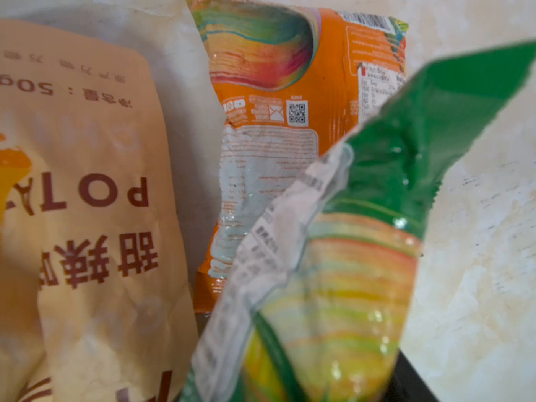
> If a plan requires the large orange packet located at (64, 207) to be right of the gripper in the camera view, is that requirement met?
no
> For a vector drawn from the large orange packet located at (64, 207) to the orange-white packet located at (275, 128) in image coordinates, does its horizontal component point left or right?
right
